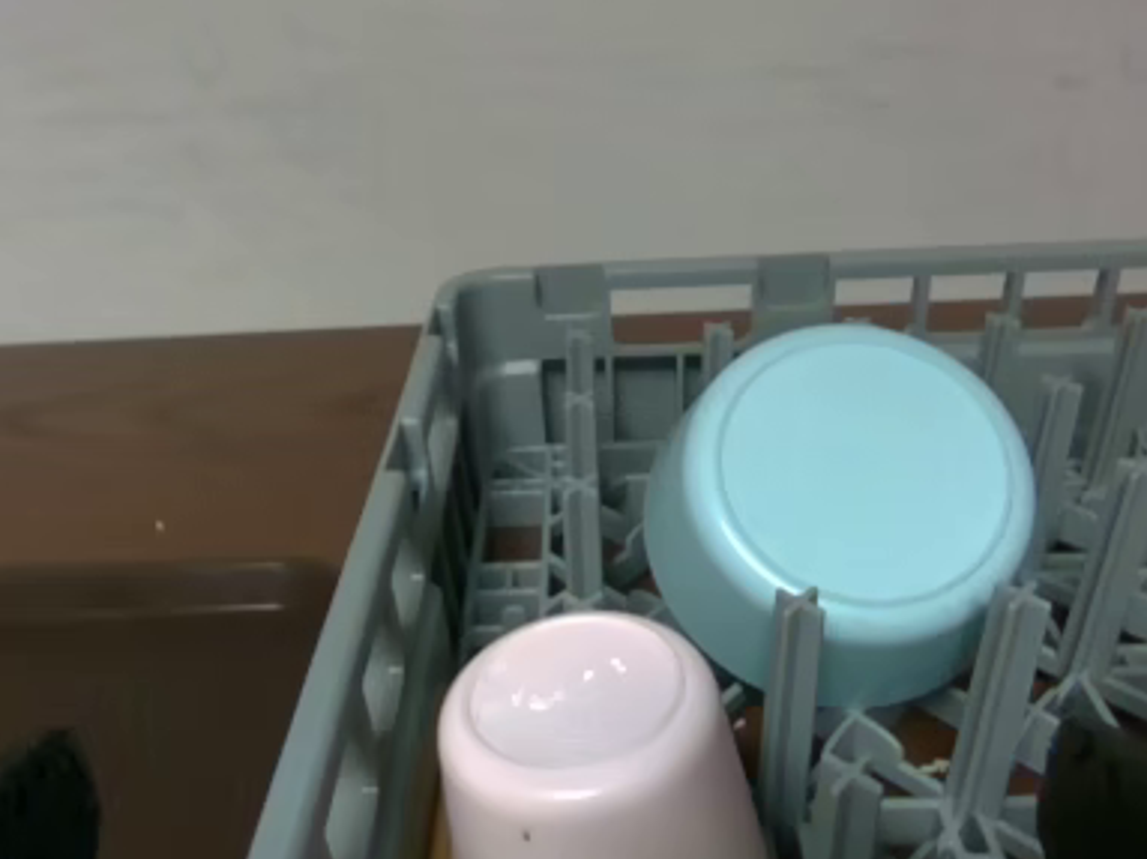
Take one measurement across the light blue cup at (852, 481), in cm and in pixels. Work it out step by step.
Actual size ~ 10.9 cm
Edge pixels: (748, 683), (923, 345)
Apparent size = sqrt((923 - 748)**2 + (683 - 345)**2) = 381 px
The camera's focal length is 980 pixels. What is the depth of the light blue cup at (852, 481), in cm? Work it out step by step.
Depth = focal length * actual size / apparent size = 980 * 10.9 / 381 = 28.0 cm
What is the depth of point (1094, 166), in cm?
55.0
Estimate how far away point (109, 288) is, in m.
0.614
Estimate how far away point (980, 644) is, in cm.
26.2
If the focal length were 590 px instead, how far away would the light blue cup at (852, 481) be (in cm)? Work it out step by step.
Depth = focal length * actual size / apparent size = 590 * 10.9 / 381 = 16.9 cm
